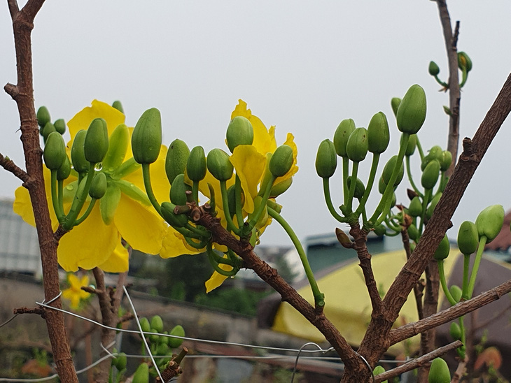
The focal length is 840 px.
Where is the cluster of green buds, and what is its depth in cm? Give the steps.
Position in the image: (221, 172)
Edge pixels: (134, 131), (264, 224)
Apparent span = sqrt((264 - 134)^2 + (224 - 131)^2) = 160 px
Actual span: about 3.9 cm
Depth = focal length * actual span / apparent span = 840 * 3.9 / 160 = 20.5 cm
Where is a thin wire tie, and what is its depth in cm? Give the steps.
Position in the image: (142, 333)
Edge pixels: (123, 286), (162, 381)
Apparent span = sqrt((162 - 123)^2 + (381 - 286)^2) = 103 px
Actual span: about 3.3 cm
Depth = focal length * actual span / apparent span = 840 * 3.3 / 103 = 26.9 cm
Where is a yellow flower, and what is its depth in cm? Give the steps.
Position in the image: (248, 181)
Edge pixels: (206, 291), (272, 126)
Apparent span = sqrt((272 - 206)^2 + (291 - 126)^2) = 178 px
Actual span: about 4.4 cm
Depth = focal length * actual span / apparent span = 840 * 4.4 / 178 = 20.8 cm
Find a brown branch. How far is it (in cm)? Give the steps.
Position in the image: (276, 284)
Edge pixels: (190, 204), (364, 366)
Apparent span = sqrt((364 - 190)^2 + (366 - 204)^2) = 238 px
Actual span: about 5.8 cm
Depth = focal length * actual span / apparent span = 840 * 5.8 / 238 = 20.5 cm
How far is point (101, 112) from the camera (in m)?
0.276
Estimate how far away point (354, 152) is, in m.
0.212
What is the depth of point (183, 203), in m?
0.200
